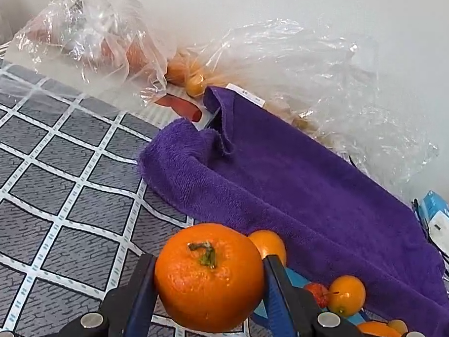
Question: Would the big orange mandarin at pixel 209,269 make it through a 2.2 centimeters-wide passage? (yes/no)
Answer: No.

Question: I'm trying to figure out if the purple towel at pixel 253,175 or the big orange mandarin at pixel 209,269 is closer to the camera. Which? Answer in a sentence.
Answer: Between the purple towel at pixel 253,175 and the big orange mandarin at pixel 209,269, the one more in the foreground is the big orange mandarin.

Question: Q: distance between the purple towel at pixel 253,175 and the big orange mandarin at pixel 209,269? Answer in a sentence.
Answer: The real-world distance between the purple towel at pixel 253,175 and the big orange mandarin at pixel 209,269 is approximately 21.7 centimeters.

